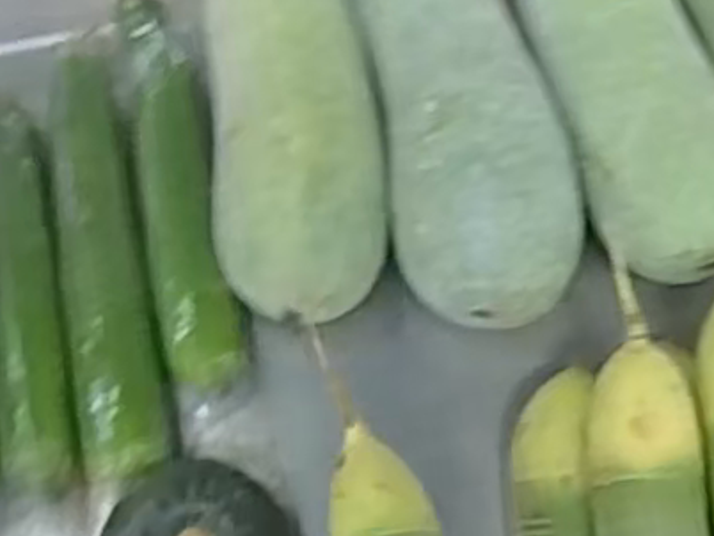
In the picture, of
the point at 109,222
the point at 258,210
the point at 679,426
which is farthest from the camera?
the point at 109,222

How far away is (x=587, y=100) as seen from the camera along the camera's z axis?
0.686 m

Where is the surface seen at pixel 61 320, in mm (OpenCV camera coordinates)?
(-176, 31, 719)

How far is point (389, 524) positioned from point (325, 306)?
14.1 centimetres

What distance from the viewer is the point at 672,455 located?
601 mm

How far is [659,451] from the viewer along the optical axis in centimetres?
59.8

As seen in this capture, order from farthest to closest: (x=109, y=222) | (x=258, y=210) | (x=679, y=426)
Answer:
(x=109, y=222) → (x=258, y=210) → (x=679, y=426)

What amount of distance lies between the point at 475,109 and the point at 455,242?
3.14 inches

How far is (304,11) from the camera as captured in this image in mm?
714

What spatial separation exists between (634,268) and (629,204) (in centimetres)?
4.1

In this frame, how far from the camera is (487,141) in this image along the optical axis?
25.84 inches

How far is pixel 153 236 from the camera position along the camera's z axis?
2.412ft

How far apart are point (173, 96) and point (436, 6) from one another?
18.0cm

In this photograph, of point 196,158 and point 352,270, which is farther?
point 196,158

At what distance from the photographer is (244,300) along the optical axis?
70.6 centimetres

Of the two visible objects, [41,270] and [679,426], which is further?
[41,270]

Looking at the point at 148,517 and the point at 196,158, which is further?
the point at 196,158

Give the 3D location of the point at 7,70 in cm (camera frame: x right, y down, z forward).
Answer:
(-22.7, -12.9, 78.3)

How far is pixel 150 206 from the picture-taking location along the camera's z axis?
2.432 feet

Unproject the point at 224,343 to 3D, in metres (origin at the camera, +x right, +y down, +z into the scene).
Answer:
(-0.079, 0.045, 0.710)

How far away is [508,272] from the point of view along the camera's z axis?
645 millimetres

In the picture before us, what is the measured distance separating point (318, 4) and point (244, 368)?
0.226m

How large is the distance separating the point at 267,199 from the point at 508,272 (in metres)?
0.143
